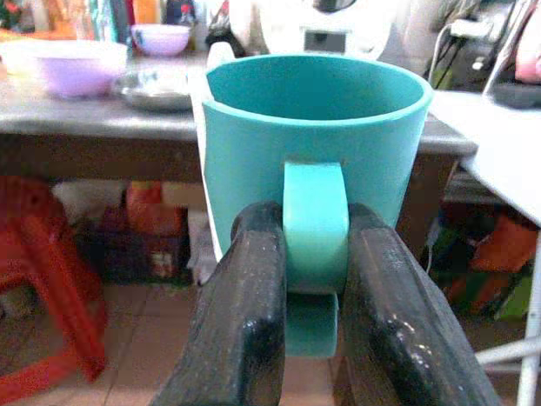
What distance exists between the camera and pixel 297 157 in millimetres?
89

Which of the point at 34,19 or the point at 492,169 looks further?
the point at 34,19

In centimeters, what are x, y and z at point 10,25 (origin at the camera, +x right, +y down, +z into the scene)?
(-62.3, -42.5, 84.5)

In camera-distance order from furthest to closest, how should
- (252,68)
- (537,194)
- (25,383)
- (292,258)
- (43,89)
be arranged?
(25,383), (43,89), (537,194), (252,68), (292,258)

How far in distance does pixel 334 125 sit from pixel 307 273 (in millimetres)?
35

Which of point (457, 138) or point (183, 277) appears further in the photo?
point (183, 277)

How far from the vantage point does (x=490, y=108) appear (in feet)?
2.13

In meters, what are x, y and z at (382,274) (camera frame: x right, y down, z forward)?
(0.020, 0.013, 0.063)

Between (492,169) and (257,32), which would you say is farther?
(257,32)

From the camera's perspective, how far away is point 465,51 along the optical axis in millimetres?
821

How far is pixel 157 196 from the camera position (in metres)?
1.07

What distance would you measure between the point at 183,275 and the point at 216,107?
1152 mm

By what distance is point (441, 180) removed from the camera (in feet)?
1.62

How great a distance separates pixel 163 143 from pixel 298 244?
1.403 feet

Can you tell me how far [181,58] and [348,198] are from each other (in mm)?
870

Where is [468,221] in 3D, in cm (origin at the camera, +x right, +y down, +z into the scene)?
(52.4, 4.8, 93.3)

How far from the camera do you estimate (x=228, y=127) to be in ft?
0.30

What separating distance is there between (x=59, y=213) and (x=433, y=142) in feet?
2.44

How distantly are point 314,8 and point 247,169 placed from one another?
0.83 metres

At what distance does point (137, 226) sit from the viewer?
3.622ft

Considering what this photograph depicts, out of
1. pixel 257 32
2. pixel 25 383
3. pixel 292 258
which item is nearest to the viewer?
pixel 292 258

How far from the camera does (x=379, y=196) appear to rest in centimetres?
10.4

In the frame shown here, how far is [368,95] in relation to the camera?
0.465 ft
